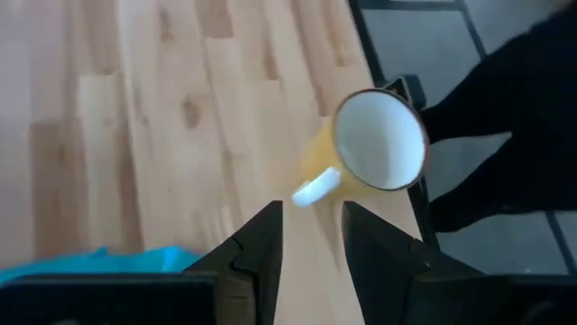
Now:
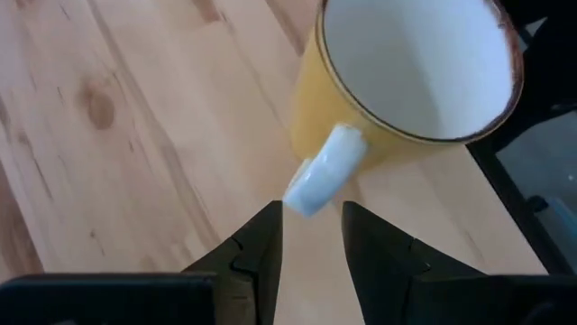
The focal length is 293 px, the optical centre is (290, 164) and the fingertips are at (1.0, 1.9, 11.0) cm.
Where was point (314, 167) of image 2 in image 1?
[310, 186]
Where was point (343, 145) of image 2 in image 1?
[329, 179]
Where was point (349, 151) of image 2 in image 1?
[331, 183]
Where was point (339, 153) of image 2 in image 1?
[325, 183]
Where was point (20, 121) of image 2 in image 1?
[146, 110]
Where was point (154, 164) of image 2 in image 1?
[215, 158]
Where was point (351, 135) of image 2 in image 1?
[334, 175]
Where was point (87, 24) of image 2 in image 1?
[198, 62]
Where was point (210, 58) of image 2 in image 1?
[265, 103]
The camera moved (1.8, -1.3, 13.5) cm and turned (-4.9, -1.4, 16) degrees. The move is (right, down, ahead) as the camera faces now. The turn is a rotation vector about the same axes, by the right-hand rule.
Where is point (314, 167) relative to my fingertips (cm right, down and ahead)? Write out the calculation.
Same point in image 1: (310, 186)
Lens distortion: small, but the point shifts too little to triangulate reliably
Depth by eye ≈ 14.0 cm
Right of the camera = (x - centre x) * depth / focal length = (314 - 290) * 14.0 / 293 = 1.1 cm
Down from the camera = (y - centre y) * depth / focal length = (167 - 164) * 14.0 / 293 = 0.1 cm
From the fingertips = (right, down, depth) - fingertips = (1.1, 0.1, 14.0) - (1.0, 1.9, 11.0) = (0.1, -1.8, 3.0) cm
Between the fingers? no
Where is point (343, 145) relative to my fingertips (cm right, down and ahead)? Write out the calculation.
Same point in image 1: (329, 179)
Lens distortion: small
With the camera's turn undone = (329, 179) rotated by (4.9, 1.4, -16) degrees = (335, 142)
Disparity in x = 335 - 343 = -8 px, too small to triangulate
Depth by eye ≈ 13.8 cm
Right of the camera = (x - centre x) * depth / focal length = (343 - 290) * 13.8 / 293 = 2.5 cm
Down from the camera = (y - centre y) * depth / focal length = (145 - 164) * 13.8 / 293 = -0.9 cm
From the fingertips = (right, down, depth) - fingertips = (2.5, -0.9, 13.8) - (1.0, 1.9, 11.0) = (1.5, -2.8, 2.8) cm
Between the fingers? no
